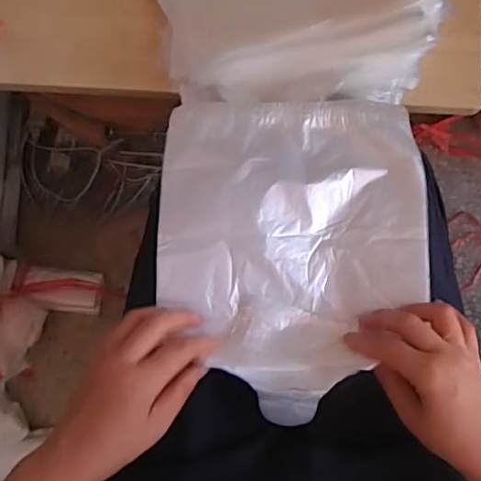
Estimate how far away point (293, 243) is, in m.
0.456
